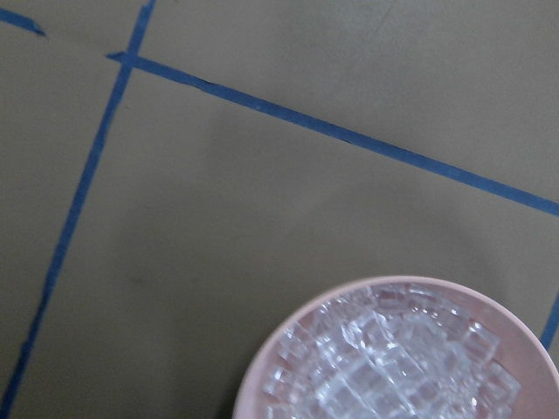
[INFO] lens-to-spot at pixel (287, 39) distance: 13.0 in
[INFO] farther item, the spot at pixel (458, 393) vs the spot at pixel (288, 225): The spot at pixel (288, 225)
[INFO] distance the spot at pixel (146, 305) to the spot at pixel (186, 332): 1.6 in
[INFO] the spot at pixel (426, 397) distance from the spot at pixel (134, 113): 12.2 in
